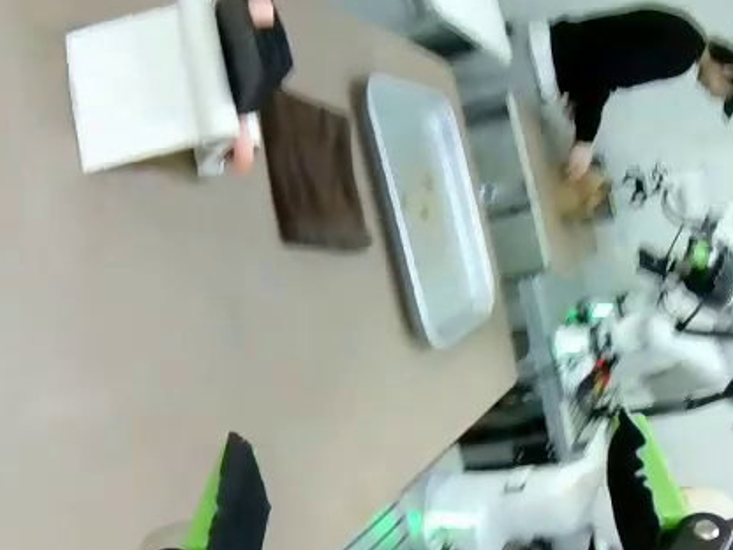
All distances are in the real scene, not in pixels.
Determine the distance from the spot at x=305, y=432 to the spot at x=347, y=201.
Approximately 26.1 cm.
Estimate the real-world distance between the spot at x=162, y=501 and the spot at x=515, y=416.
Approximately 203.5 cm.
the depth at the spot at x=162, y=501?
Approximately 41.1 cm.
